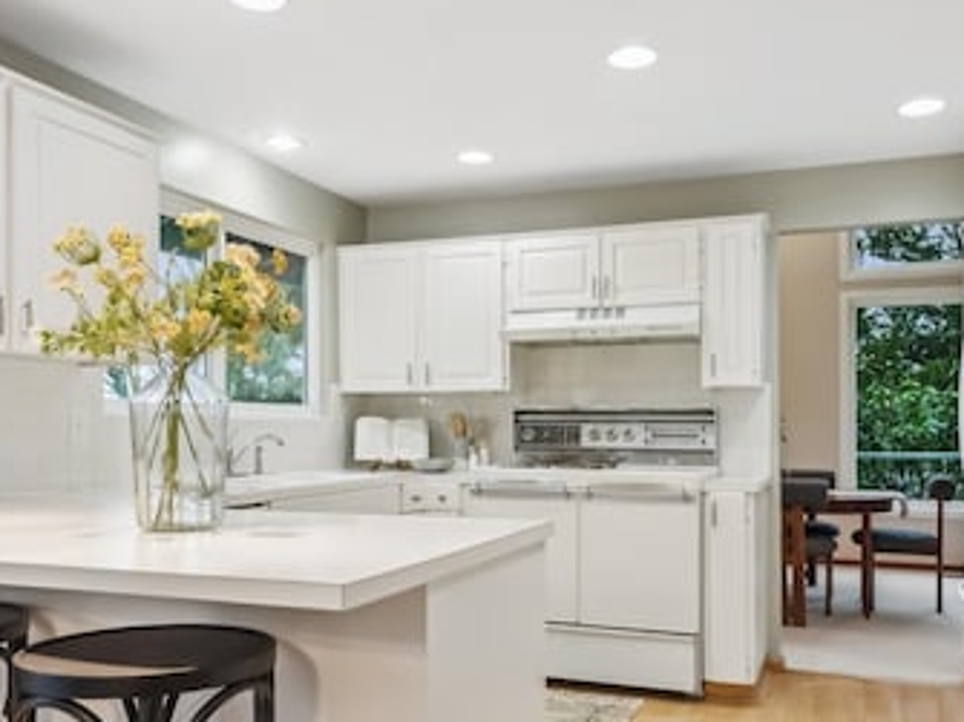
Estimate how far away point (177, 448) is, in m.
1.877
